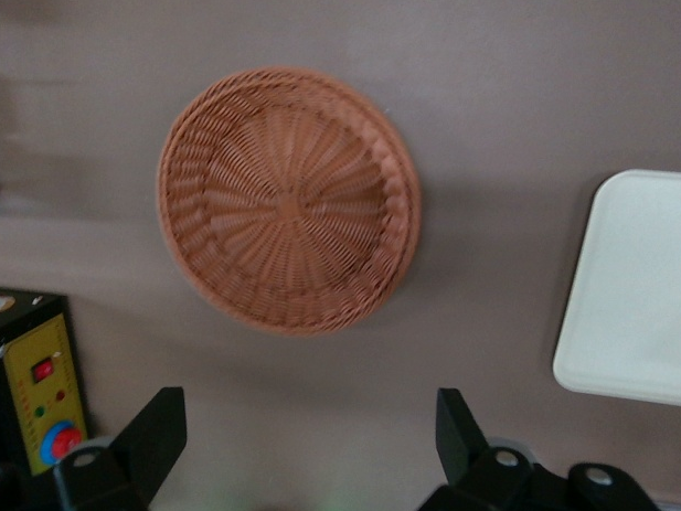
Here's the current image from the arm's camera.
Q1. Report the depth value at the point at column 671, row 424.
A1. Depth: 0.519 m.

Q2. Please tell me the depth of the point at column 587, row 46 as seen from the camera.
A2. It's 0.413 m away.

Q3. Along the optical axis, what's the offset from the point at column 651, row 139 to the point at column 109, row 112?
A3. by 0.094 m

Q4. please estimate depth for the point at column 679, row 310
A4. About 0.471 m from the camera.

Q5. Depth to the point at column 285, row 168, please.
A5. Somewhere near 0.492 m.

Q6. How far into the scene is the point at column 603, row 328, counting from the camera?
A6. 0.492 m from the camera.

